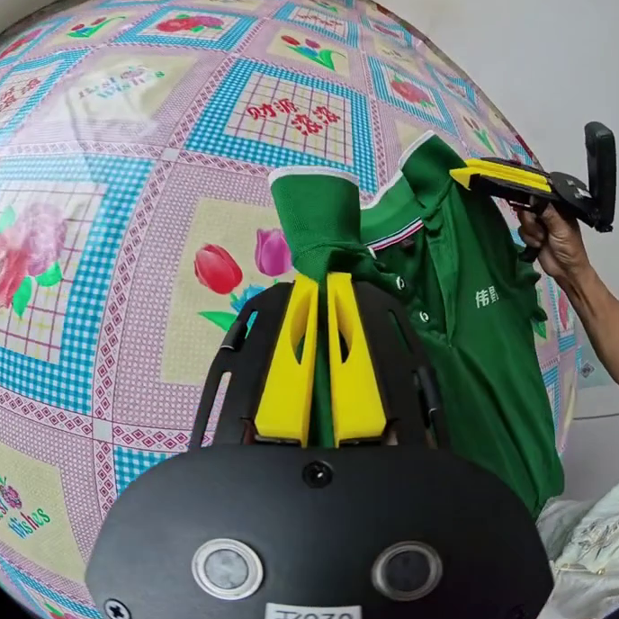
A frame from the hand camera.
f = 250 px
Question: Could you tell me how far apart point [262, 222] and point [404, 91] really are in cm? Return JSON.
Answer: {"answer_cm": 57.4}

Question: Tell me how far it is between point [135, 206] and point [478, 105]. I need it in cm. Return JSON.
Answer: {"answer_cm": 120.5}

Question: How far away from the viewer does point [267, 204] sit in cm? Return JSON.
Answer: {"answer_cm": 26.7}

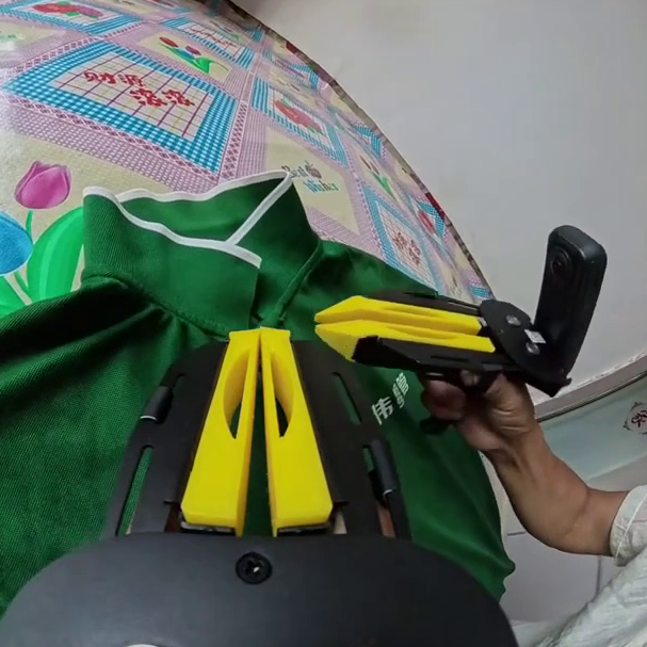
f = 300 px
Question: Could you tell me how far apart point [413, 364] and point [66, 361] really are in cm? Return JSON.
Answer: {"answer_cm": 18.6}

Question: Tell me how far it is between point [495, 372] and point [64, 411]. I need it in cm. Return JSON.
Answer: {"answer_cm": 24.2}

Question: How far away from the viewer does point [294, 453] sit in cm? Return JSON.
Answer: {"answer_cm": 7.3}

